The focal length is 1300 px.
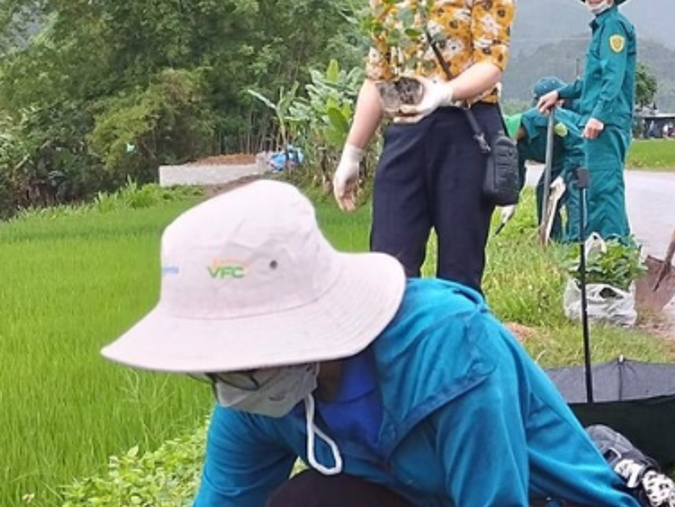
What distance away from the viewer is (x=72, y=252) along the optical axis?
9528 mm

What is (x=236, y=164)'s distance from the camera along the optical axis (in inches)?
770

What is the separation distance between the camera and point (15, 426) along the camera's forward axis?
3.71m

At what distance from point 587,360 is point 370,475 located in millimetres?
1044

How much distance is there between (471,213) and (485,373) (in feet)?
7.50

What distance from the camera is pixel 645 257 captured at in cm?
582

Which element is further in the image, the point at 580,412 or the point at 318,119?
the point at 318,119

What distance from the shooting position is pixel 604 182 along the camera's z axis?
22.9 ft

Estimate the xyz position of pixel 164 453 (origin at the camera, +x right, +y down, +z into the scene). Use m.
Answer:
(-0.45, 0.53, 3.39)

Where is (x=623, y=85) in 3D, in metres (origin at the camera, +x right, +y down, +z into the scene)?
(1.53, -0.89, 6.99)

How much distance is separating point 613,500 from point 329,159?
1321cm

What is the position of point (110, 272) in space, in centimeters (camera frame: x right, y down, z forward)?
(-137, 12, 789)

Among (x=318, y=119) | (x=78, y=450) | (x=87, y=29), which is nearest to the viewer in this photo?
(x=78, y=450)

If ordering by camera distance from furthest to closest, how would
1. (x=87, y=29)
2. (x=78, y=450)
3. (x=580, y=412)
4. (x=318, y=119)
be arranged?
(x=87, y=29) → (x=318, y=119) → (x=78, y=450) → (x=580, y=412)

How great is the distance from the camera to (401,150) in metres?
3.84

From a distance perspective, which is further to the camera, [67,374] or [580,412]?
[67,374]

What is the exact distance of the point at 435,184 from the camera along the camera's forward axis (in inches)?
152

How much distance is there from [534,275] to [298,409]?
4798 millimetres

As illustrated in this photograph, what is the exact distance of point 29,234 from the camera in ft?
41.2

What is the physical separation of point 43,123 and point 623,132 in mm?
16039

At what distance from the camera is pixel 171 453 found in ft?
11.2

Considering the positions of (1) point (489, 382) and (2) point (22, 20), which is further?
(2) point (22, 20)

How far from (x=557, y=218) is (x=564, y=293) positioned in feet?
11.0
